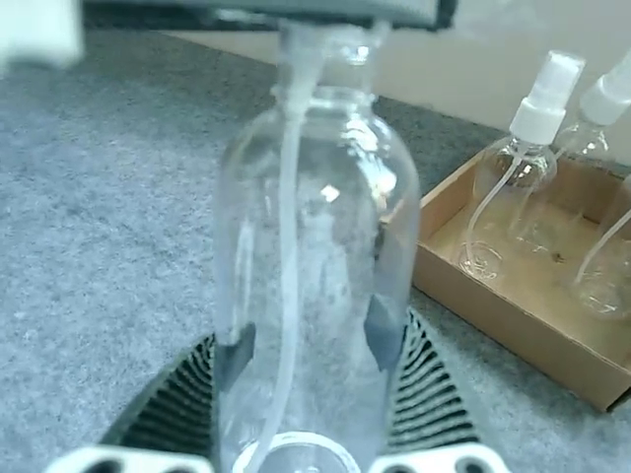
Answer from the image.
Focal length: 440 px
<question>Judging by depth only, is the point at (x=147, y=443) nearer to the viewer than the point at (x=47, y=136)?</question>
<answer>yep</answer>
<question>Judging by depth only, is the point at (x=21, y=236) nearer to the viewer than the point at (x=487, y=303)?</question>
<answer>nope</answer>
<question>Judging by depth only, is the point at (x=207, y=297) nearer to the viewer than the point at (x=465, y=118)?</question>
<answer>yep</answer>
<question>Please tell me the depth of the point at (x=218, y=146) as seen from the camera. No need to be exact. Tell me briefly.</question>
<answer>The camera sees the point at (x=218, y=146) at a depth of 42cm.</answer>
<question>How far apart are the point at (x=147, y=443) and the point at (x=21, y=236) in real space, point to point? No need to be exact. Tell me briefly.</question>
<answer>The distance from the point at (x=147, y=443) to the point at (x=21, y=236) is 30cm.</answer>
